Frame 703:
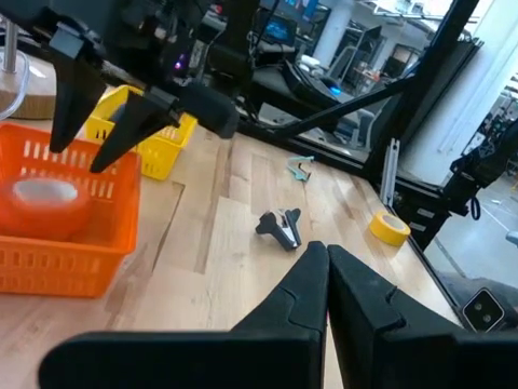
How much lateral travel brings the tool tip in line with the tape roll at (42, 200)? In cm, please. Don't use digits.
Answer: twenty centimetres to the left
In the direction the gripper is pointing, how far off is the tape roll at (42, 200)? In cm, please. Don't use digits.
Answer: fifteen centimetres
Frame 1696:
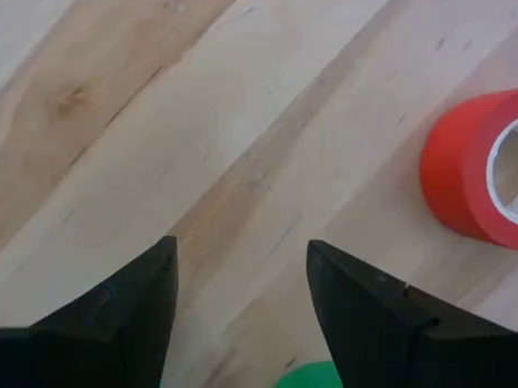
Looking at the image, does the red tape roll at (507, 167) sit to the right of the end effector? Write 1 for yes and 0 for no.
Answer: 1
